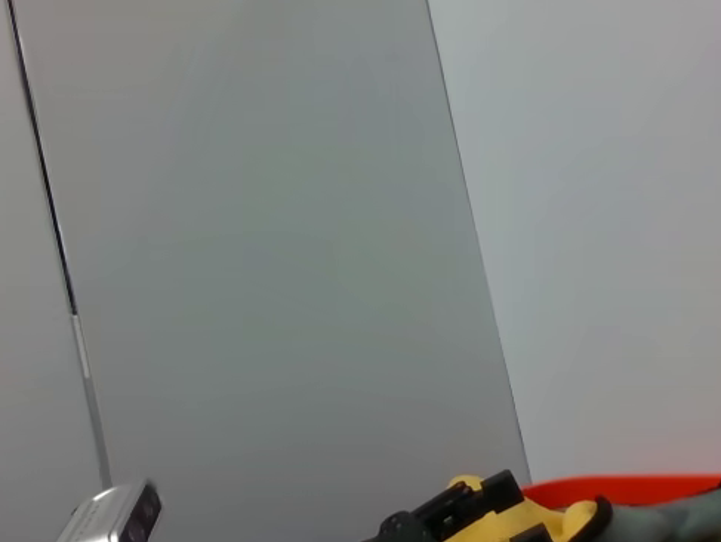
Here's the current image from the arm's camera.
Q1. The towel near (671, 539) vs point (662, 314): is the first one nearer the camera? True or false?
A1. true

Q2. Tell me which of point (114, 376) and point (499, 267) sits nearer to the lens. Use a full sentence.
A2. When point (114, 376) and point (499, 267) are compared by distance to the camera, the closer is point (114, 376).

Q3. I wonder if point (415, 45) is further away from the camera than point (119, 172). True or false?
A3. true

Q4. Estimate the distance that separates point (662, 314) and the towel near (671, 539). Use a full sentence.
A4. The vector from point (662, 314) to the towel near (671, 539) has a length of 9.5 inches.

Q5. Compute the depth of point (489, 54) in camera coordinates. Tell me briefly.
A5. The depth at point (489, 54) is 35.8 inches.

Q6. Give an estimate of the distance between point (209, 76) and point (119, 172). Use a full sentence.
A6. In the real scene, point (209, 76) and point (119, 172) are separated by 5.2 inches, point to point.

